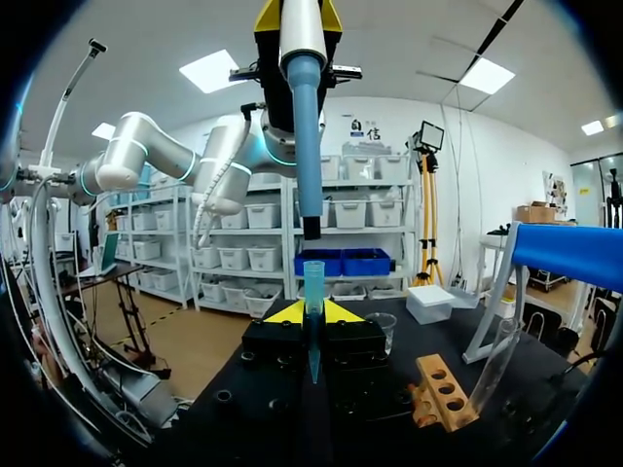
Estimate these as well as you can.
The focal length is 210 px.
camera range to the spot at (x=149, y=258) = 2.20 metres
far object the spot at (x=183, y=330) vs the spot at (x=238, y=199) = The spot at (x=183, y=330)
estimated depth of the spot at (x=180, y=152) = 0.46 metres
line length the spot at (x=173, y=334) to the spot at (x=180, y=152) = 1.84 metres
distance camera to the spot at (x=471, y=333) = 0.34 metres
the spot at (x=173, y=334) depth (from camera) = 1.42 metres
